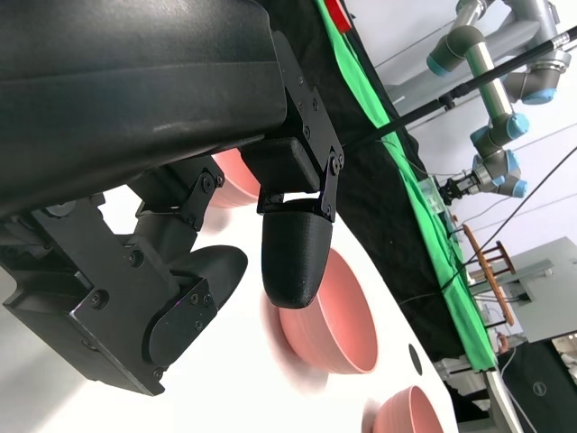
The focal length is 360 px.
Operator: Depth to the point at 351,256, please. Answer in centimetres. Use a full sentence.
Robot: The point at 351,256 is at a depth of 58.3 cm.
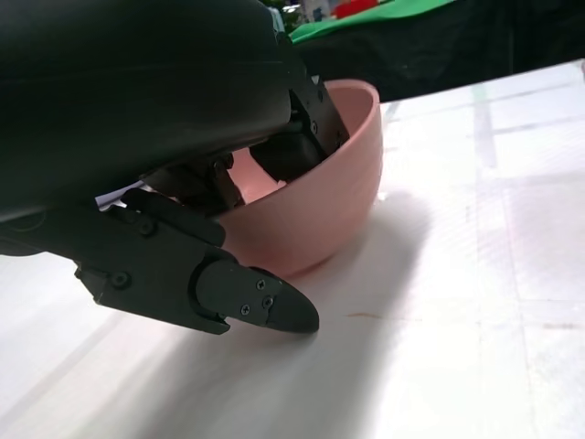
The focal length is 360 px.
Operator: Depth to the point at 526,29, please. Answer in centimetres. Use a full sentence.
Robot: The point at 526,29 is at a depth of 60.9 cm.
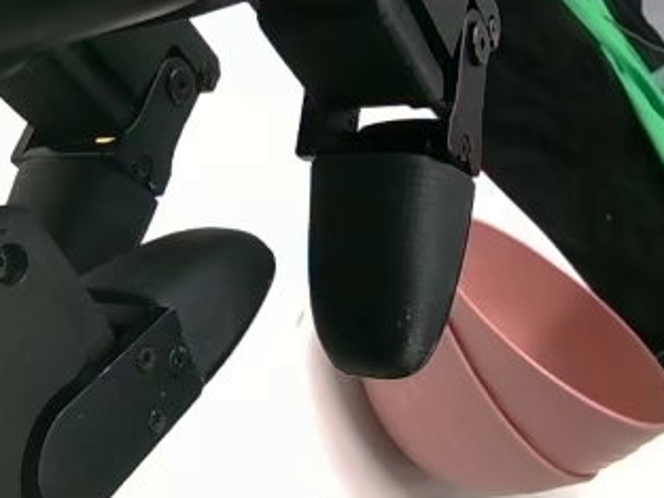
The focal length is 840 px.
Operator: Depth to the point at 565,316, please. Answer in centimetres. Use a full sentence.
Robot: The point at 565,316 is at a depth of 38.5 cm.
